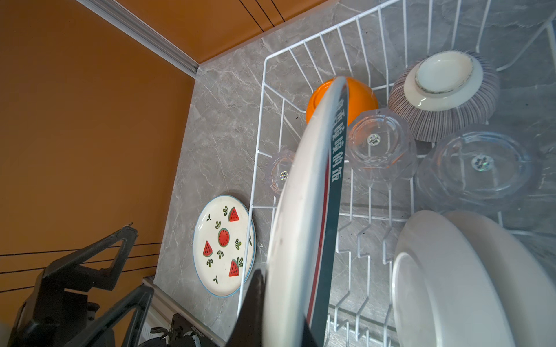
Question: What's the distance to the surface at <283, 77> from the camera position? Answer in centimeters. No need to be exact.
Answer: 47cm.

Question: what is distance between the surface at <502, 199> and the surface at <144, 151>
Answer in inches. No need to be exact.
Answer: 30in.

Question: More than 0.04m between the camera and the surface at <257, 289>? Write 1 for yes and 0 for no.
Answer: 1

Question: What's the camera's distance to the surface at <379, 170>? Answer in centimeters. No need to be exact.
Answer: 22cm.

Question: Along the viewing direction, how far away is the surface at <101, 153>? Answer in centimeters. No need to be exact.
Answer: 55cm.

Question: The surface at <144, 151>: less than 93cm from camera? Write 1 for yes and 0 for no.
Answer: 1

